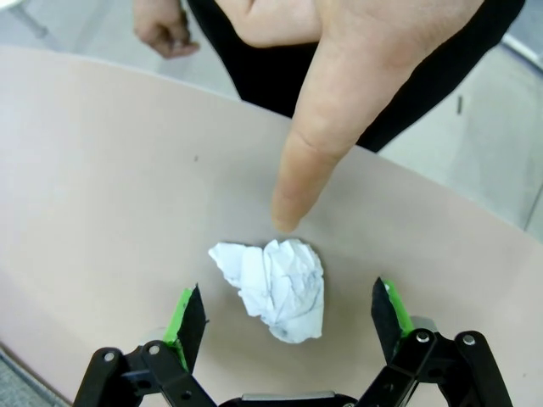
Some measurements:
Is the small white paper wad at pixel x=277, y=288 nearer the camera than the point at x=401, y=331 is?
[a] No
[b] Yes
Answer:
a
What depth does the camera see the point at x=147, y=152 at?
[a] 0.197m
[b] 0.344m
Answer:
a
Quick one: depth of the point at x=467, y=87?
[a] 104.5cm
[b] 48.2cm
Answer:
a
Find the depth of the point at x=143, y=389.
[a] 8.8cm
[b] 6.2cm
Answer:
a
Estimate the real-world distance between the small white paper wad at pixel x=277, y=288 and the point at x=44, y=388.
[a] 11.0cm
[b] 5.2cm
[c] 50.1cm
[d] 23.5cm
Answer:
d
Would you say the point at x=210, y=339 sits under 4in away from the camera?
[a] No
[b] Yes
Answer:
a
